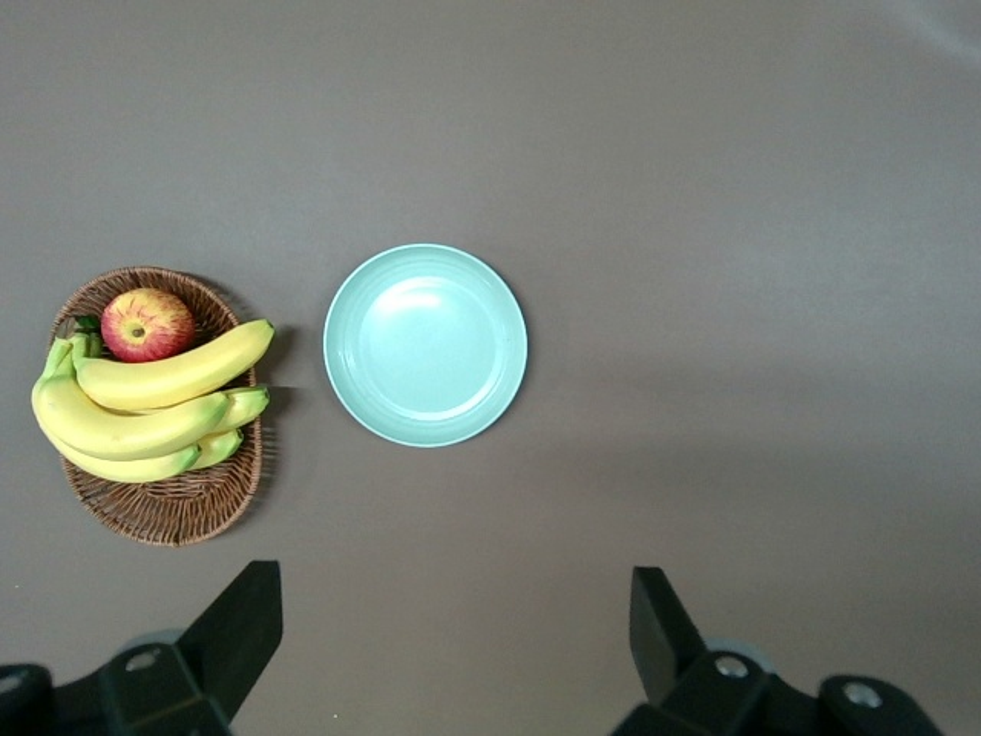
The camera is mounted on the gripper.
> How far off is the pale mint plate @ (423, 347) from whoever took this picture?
~597 millimetres
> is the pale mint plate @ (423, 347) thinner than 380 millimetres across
yep
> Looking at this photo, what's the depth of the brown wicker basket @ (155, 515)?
~610 millimetres
